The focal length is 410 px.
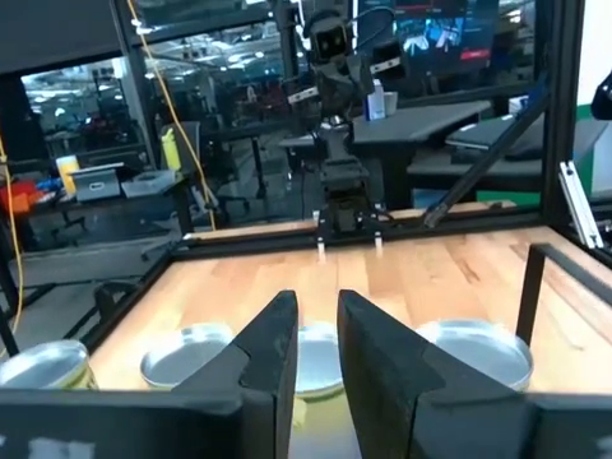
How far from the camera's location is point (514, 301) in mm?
547

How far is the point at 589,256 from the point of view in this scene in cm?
64.2

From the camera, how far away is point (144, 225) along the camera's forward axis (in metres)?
3.82

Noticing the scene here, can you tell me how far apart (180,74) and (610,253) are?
3.65 m

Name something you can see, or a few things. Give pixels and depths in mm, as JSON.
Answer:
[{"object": "cans", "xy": [184, 357], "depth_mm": 278}]

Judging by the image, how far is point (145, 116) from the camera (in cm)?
356.5

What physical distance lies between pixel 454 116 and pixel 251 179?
9.156 ft

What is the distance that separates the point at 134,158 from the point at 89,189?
0.30 metres

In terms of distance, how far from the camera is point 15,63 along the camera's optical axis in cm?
332.3

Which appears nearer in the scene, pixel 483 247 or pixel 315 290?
pixel 315 290

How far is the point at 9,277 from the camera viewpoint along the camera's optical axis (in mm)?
2519

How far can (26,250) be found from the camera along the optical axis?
3.91 metres

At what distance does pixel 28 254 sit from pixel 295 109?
432.5cm

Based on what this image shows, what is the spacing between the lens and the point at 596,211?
75.0 cm

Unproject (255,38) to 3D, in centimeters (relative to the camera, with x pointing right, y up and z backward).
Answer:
(-45.1, 168.0, -361.9)

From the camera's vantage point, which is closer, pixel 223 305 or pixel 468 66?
pixel 223 305

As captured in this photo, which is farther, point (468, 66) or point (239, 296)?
point (468, 66)

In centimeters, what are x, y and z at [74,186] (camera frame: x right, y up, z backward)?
(-122.7, 22.6, -209.5)
